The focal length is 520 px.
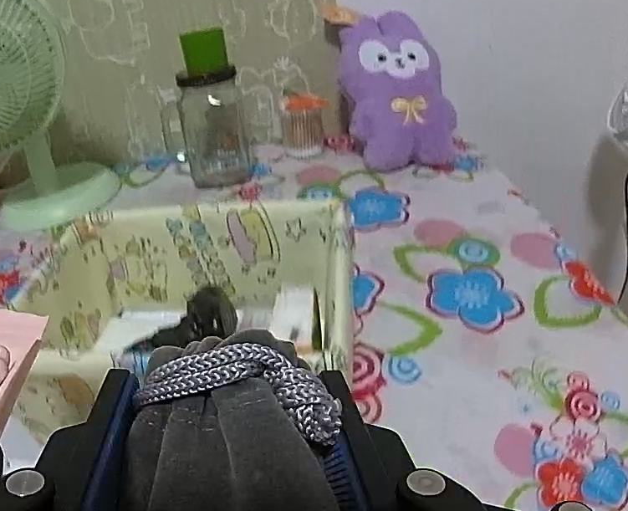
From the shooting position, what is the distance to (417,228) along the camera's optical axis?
1.635ft

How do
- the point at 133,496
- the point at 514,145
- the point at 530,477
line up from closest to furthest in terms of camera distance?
the point at 133,496
the point at 530,477
the point at 514,145

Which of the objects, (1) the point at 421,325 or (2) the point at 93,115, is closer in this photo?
(1) the point at 421,325

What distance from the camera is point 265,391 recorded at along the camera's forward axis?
9.2 cm

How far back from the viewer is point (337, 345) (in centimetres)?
22.8

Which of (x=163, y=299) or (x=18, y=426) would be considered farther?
(x=163, y=299)

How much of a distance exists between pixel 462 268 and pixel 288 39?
41.5cm

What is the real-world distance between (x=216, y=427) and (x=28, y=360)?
9.1 centimetres

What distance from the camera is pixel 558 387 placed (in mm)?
314

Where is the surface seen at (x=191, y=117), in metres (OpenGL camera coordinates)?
(-0.140, 0.161, -0.572)

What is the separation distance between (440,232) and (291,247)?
192 millimetres

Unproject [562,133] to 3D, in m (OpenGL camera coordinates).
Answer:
(0.426, 0.200, -0.782)

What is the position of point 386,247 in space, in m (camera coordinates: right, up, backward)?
(0.068, 0.008, -0.474)

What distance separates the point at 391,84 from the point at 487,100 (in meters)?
0.230

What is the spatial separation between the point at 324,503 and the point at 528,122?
0.813 meters

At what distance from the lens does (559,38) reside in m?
0.698

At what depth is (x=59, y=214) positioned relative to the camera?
57.2 cm

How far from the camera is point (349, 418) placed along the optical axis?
0.093m

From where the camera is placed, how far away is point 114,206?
606 millimetres

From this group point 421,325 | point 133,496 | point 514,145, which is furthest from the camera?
point 514,145

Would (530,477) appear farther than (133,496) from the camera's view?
Yes

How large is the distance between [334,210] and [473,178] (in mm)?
314

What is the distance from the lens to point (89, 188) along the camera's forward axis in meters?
0.606
